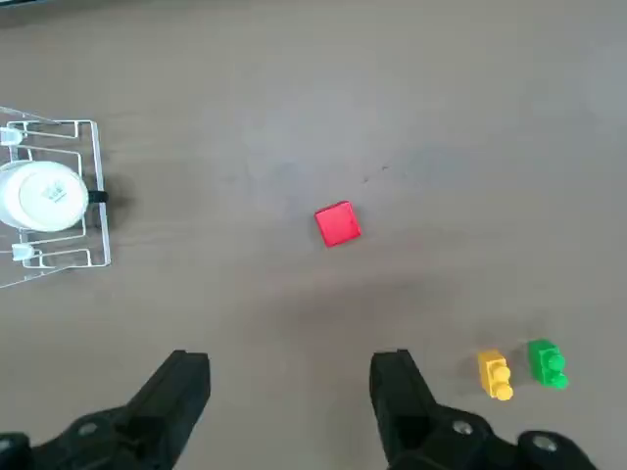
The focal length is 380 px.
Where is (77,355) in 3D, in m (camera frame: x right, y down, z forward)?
(-0.400, 0.196, 0.630)

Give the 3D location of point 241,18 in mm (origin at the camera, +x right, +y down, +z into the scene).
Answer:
(-113, -332, 564)

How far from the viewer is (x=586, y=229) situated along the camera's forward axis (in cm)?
60.4

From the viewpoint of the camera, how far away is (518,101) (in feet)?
1.899

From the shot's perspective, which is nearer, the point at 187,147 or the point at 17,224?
the point at 17,224

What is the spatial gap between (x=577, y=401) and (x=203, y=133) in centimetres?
76.5

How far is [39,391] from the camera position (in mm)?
638

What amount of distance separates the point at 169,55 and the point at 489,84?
0.489m

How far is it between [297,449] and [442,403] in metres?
0.262

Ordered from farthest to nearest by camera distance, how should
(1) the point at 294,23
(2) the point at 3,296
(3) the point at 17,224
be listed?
1. (2) the point at 3,296
2. (1) the point at 294,23
3. (3) the point at 17,224

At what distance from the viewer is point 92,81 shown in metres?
0.575

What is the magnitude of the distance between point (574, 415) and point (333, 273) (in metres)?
0.485

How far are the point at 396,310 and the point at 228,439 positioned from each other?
0.364 meters

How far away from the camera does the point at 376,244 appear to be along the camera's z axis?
0.606 m

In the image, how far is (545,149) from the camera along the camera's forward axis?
58.8 centimetres

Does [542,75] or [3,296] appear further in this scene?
[3,296]

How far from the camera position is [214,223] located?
0.602 metres

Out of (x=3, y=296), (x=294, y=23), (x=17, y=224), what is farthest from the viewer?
(x=3, y=296)

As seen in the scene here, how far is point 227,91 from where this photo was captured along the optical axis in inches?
22.73

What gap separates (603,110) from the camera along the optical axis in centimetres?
58.1

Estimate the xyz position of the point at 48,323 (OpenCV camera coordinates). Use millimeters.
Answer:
(-445, 141, 624)

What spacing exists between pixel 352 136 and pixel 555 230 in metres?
0.360

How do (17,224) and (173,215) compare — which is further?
(173,215)
